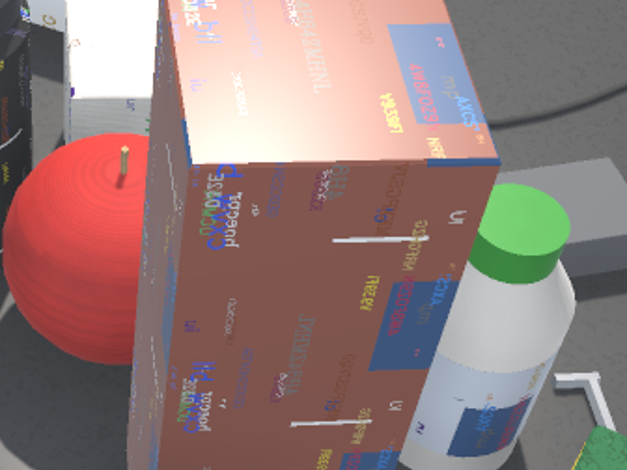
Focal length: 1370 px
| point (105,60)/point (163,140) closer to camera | Point (163,140). |
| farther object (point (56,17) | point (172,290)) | Point (56,17). |
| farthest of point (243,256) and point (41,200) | Point (41,200). |
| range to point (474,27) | 66.0 cm. |
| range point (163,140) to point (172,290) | 3.7 cm. |
